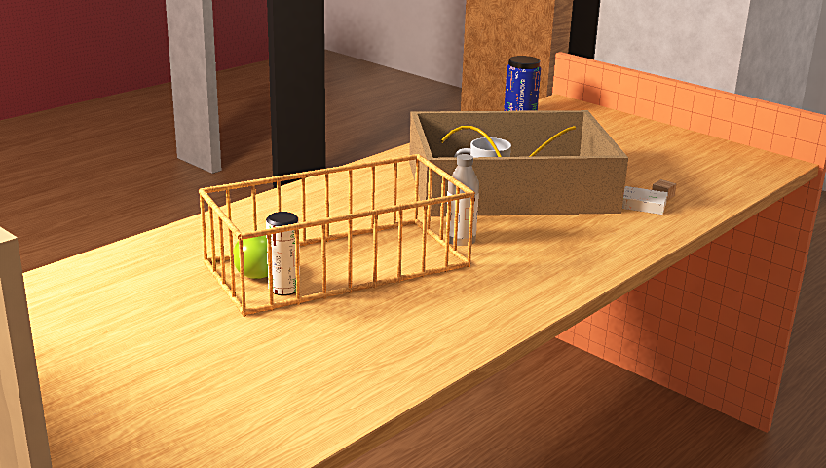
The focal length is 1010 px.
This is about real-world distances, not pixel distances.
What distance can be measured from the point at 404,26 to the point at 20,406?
4.818 metres

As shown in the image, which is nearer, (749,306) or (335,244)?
(335,244)

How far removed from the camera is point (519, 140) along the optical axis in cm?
225.3

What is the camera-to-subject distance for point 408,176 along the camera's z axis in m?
2.182

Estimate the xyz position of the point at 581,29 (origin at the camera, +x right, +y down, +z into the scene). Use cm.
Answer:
(68.3, -83.0, 409.1)

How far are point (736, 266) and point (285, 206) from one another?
1.206 metres

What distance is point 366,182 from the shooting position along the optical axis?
2.145 metres

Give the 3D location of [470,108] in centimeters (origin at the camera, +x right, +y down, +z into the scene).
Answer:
(23.1, -49.8, 400.3)

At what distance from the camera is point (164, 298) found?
65.30 inches

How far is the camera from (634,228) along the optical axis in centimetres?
196.8

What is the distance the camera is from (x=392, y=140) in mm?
4595

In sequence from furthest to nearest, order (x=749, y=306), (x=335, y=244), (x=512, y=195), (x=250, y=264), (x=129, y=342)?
(x=749, y=306), (x=512, y=195), (x=335, y=244), (x=250, y=264), (x=129, y=342)

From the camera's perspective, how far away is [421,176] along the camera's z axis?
204.0 centimetres

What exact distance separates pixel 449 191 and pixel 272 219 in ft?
1.212

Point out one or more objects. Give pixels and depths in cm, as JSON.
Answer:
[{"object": "block", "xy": [665, 187], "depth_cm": 209.1}, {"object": "box", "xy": [644, 200], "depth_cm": 203.7}]

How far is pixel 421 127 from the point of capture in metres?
2.116

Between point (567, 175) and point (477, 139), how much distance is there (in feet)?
0.813

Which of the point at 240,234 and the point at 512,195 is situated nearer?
the point at 240,234
